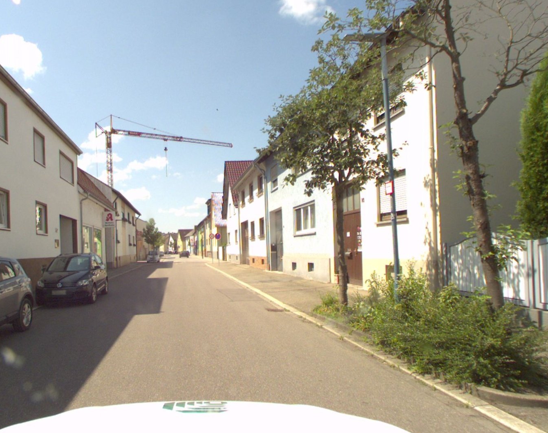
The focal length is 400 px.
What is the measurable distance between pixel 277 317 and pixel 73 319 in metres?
4.78

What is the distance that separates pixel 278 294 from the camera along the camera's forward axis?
43.0 feet

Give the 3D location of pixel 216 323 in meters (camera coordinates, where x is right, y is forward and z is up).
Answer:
(-1.22, 7.93, -2.16)

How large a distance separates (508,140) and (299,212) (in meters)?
10.2

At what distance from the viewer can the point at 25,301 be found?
7.15 m

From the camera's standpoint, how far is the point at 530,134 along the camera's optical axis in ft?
28.9

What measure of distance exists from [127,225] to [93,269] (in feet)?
116

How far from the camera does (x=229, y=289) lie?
15.0 metres

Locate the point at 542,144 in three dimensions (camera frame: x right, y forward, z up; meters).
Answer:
(4.86, 8.85, 1.28)

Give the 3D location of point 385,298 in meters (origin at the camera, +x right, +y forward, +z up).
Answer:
(1.71, 6.82, -1.32)

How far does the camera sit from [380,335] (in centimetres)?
602

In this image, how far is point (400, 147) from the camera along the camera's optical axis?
952 centimetres

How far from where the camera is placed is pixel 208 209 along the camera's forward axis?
237 ft

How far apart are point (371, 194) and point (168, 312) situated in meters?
6.94

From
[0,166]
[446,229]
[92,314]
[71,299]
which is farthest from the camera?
[0,166]

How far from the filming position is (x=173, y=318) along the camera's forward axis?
846 cm

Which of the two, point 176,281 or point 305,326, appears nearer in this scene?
point 305,326

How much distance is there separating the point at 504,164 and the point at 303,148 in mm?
4654

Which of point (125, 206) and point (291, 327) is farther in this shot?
point (125, 206)

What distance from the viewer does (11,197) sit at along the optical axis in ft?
40.5

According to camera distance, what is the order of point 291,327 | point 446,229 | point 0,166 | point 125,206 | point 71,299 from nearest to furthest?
point 291,327
point 446,229
point 71,299
point 0,166
point 125,206

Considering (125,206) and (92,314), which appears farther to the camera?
(125,206)

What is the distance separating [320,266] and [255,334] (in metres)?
9.65
